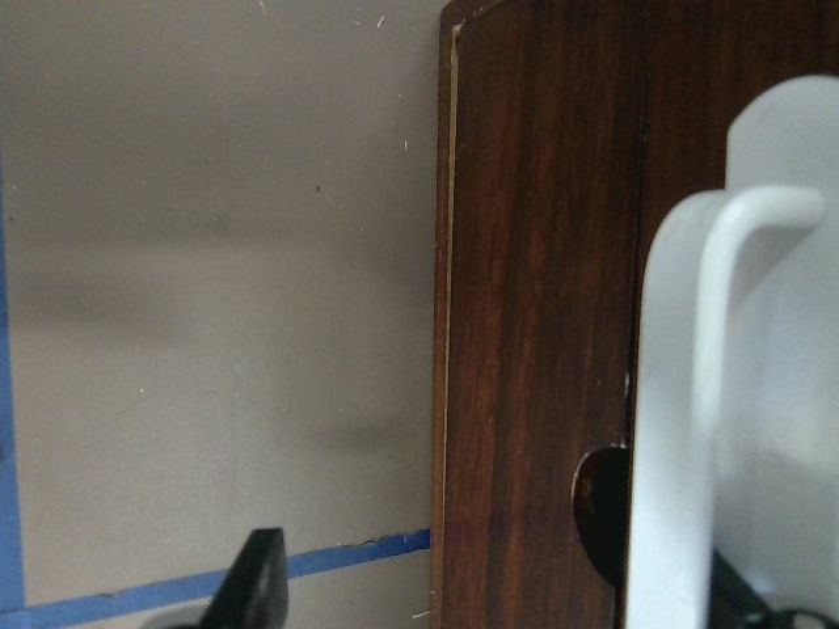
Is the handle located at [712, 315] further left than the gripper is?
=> No
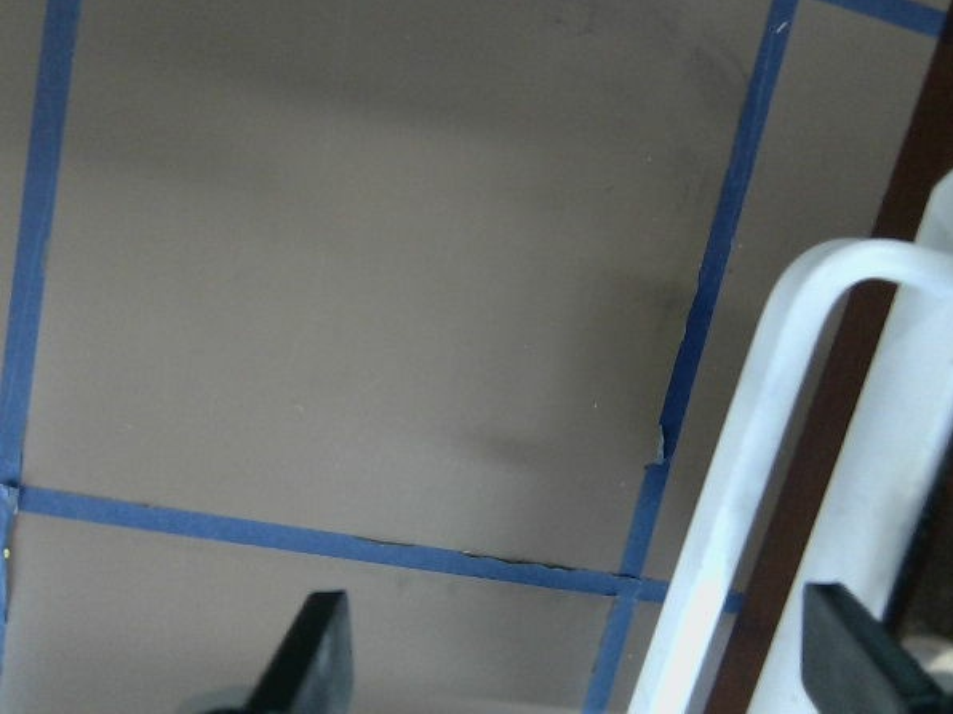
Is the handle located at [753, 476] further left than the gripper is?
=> No
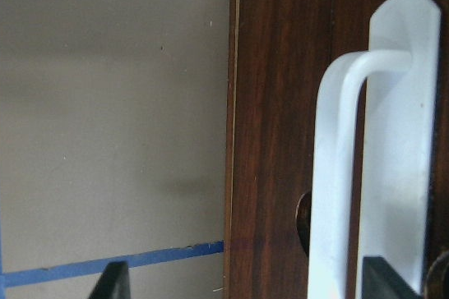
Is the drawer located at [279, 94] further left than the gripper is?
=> No
